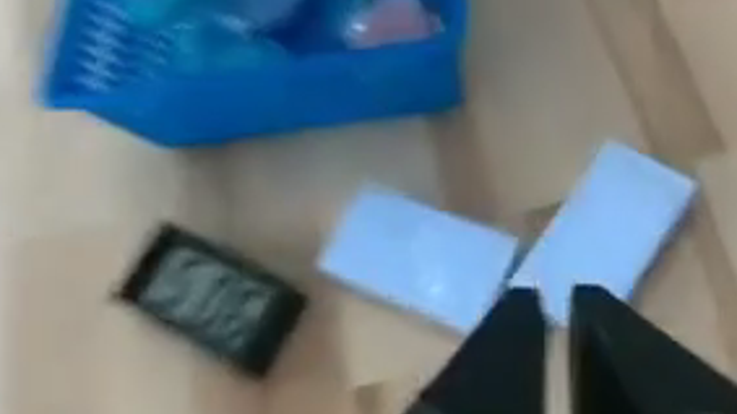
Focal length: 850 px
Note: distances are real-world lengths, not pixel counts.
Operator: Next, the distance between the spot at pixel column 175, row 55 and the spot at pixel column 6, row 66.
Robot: approx. 5 inches
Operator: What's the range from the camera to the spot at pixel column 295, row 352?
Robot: approx. 12 inches
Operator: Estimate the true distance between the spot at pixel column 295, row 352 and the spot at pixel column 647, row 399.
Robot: approx. 9 inches
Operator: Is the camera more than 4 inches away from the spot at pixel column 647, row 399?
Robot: no
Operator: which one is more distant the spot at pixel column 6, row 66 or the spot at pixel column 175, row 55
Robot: the spot at pixel column 6, row 66
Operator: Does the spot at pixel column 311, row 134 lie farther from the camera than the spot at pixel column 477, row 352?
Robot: yes
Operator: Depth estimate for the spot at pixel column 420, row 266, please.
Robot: approx. 11 inches
